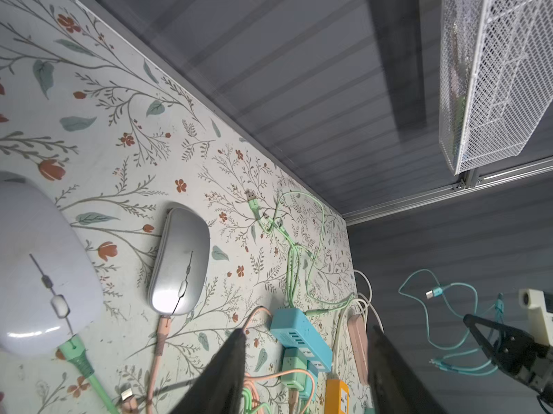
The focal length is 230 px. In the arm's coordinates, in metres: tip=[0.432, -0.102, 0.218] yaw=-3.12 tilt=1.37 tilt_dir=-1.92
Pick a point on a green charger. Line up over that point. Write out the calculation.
Green charger: at (294, 360)
Where the gripper would land: (71, 369)
Offset right in the image ≈ 0.274 m
Offset up in the image ≈ 0.034 m
Image right, in the arm's axes = (cos(yaw), sin(yaw)) = (cos(-3.12), sin(-3.12)) = (-1.000, -0.022)
Image up, in the arm's axes = (-sin(yaw), cos(yaw)) = (0.022, -1.000)
Move = offset right × image right + offset up × image up = 0.274 × (-1.000, -0.022) + 0.034 × (0.022, -1.000) = (-0.273, -0.040) m
Target = tip + move = (0.432, -0.102) + (-0.273, -0.040) = (0.159, -0.142) m
Distance to move = √((-0.273)² + (-0.040)²) = 0.276 m
Lined up already (within 0.02 m)? 0.276 ≥ 0.02, so no
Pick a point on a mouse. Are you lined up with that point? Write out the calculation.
Mouse: at (36, 283)
Where the gripper would land: (71, 369)
Offset right in the image ≈ -0.049 m
Offset up in the image ≈ 0.039 m
Image right, in the arm's axes = (cos(yaw), sin(yaw)) = (cos(-3.12), sin(-3.12)) = (-1.000, -0.022)
Image up, in the arm's axes = (-sin(yaw), cos(yaw)) = (0.022, -1.000)
Move = offset right × image right + offset up × image up = -0.049 × (-1.000, -0.022) + 0.039 × (0.022, -1.000) = (0.050, -0.038) m
Target = tip + move = (0.432, -0.102) + (0.050, -0.038) = (0.482, -0.140) m
Distance to move = √(0.050² + (-0.038)²) = 0.063 m
Lined up (within 0.02 m)? 0.063 ≥ 0.02, so no
